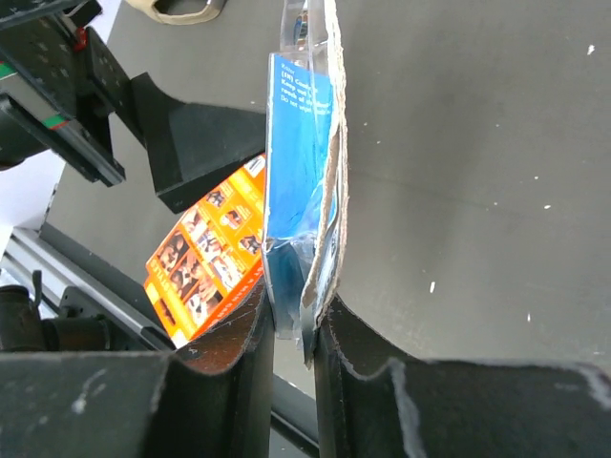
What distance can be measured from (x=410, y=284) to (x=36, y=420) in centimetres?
26.4

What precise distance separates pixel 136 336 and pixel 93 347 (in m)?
0.05

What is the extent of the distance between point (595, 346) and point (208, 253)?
290 millimetres

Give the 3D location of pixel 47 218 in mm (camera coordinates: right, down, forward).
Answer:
(-382, -19, 548)

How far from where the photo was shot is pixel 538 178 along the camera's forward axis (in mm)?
243

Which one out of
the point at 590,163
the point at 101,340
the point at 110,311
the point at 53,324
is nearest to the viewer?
the point at 590,163

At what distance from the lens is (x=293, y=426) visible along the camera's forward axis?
310 millimetres

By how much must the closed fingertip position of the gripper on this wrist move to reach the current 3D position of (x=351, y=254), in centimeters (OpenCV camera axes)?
(4.1, -0.2, 15.1)

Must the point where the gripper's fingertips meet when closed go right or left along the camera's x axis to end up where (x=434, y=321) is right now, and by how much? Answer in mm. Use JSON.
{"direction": "right", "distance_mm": 94}

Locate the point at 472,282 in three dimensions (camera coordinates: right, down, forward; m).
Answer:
(0.113, 0.035, 0.253)

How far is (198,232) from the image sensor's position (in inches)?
13.90

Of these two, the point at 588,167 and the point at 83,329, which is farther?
the point at 83,329

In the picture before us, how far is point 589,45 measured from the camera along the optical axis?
0.24 m

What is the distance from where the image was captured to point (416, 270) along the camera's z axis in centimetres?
27.3

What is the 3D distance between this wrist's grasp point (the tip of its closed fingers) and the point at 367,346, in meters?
0.07

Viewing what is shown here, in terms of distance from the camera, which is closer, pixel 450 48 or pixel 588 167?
pixel 588 167

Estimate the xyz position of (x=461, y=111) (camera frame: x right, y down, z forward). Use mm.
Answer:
(116, -89, 275)

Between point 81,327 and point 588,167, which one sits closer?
point 588,167

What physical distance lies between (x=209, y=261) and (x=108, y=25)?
447mm

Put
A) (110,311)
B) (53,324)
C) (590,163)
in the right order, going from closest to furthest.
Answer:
(590,163)
(53,324)
(110,311)

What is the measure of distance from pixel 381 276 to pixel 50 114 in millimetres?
226

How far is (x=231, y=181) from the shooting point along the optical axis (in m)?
0.34

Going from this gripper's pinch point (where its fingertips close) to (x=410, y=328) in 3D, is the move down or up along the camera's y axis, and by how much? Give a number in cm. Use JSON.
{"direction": "down", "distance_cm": 4.9}

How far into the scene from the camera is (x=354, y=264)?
298mm

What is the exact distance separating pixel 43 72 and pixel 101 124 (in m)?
0.06

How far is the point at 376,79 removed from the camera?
31.4 centimetres

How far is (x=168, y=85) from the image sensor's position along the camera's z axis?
452 millimetres
